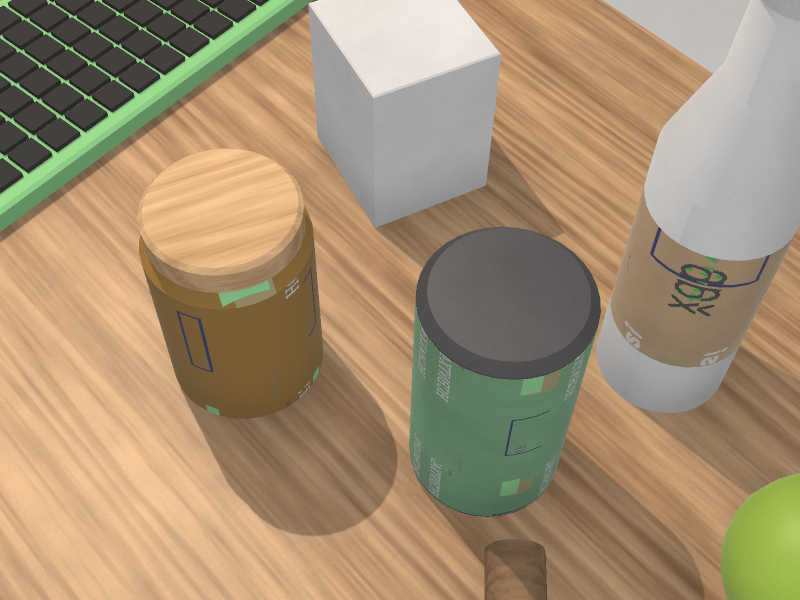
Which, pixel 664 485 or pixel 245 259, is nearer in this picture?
pixel 245 259

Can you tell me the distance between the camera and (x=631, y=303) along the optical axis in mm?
449

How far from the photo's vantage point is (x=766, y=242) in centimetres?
39.0

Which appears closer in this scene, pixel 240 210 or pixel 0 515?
pixel 240 210

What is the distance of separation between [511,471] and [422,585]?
64 mm

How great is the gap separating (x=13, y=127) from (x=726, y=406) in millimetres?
388

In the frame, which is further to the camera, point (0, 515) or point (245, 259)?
point (0, 515)

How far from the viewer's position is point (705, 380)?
472mm

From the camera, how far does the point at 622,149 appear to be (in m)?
0.586

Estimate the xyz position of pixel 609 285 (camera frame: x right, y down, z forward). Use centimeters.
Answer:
(10.4, -0.7, 53.2)

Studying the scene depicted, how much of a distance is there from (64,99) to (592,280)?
1.088 ft

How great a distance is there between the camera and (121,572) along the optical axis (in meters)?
0.444

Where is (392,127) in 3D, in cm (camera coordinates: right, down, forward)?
(-0.3, -8.0, 49.7)

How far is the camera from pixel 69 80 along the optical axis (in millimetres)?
587

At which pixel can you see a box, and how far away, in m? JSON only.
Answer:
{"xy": [403, 100], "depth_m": 0.487}

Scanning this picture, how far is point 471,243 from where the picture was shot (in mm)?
391

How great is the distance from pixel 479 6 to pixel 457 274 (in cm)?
32.0

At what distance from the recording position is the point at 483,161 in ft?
1.807
